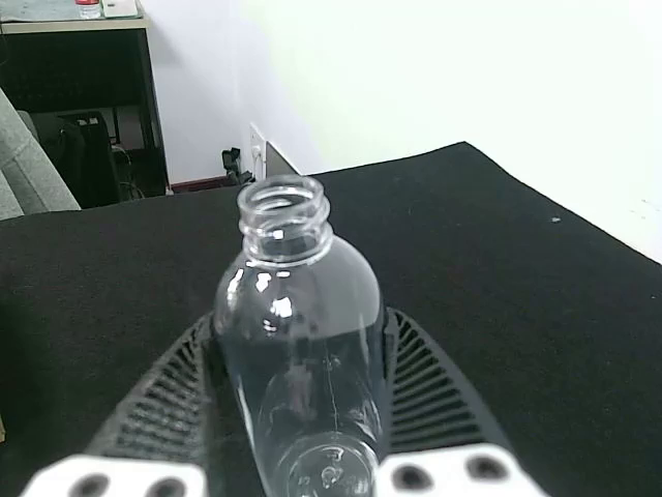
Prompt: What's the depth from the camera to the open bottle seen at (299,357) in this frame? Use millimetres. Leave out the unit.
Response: 111

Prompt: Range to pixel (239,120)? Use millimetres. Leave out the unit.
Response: 1500

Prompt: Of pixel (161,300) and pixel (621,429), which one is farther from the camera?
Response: pixel (161,300)

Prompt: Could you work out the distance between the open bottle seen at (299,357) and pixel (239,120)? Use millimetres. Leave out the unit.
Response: 1476

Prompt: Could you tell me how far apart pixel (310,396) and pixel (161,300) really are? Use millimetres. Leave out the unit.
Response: 261

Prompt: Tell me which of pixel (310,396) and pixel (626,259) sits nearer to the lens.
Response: pixel (310,396)

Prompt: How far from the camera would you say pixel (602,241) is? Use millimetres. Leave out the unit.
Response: 412

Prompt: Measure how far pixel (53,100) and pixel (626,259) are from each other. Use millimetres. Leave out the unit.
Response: 1510

